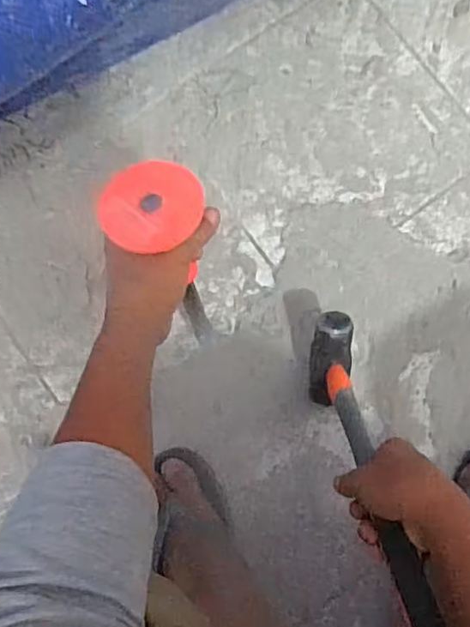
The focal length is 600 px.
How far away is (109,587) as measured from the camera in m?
0.302

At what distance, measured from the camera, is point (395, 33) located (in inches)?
31.79

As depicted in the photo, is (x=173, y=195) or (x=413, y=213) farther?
(x=413, y=213)

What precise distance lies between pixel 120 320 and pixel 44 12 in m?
0.250

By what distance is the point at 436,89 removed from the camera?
2.574ft

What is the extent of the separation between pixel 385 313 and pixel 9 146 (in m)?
0.506

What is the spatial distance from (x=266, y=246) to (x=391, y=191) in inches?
6.43

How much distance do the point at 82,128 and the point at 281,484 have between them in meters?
0.498

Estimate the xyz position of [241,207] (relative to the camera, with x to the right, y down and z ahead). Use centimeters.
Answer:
(0.8, -12.2, 76.0)

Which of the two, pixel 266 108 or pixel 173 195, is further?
pixel 266 108

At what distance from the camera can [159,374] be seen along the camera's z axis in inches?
27.27

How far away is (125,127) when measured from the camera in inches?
31.12

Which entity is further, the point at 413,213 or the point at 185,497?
the point at 413,213

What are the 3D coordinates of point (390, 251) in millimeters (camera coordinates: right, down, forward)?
(184, -69, 727)

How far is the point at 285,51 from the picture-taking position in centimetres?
81.3

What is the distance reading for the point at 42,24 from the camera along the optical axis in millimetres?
515

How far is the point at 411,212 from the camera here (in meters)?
0.740

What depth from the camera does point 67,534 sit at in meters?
0.315

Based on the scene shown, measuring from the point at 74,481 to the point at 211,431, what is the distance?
1.151 ft

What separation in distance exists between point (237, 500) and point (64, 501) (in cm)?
35.5

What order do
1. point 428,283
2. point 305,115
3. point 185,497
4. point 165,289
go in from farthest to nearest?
1. point 305,115
2. point 428,283
3. point 185,497
4. point 165,289

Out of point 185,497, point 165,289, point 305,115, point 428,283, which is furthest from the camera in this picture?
point 305,115

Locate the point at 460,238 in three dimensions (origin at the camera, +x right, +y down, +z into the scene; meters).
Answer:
(0.266, -0.084, 0.726)
